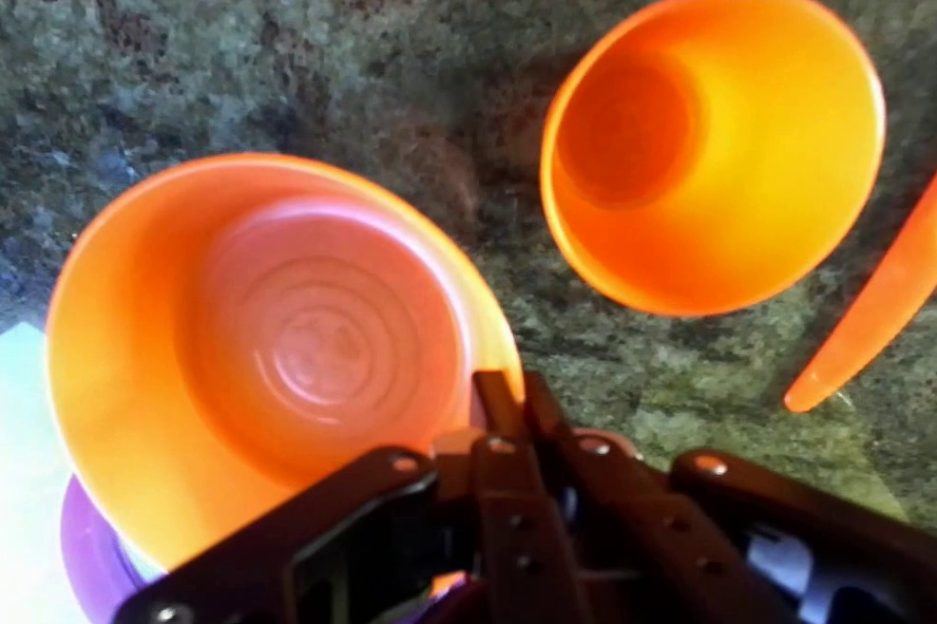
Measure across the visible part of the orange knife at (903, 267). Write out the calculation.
Real span: about 2.2 cm
Endpoints: (885, 255), (935, 288)
Apparent span = sqrt((935 - 885)^2 + (288 - 255)^2) = 60 px
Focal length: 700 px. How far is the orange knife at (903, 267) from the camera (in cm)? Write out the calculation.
Distance from the camera = focal length * real span / apparent span = 700 * 2.2 / 60 = 25.7 cm
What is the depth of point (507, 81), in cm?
24.0
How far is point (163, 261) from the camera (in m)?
0.176
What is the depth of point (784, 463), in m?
0.284
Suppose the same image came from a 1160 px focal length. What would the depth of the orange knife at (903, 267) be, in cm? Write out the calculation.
Distance from the camera = focal length * real span / apparent span = 1160 * 2.2 / 60 = 42.5 cm
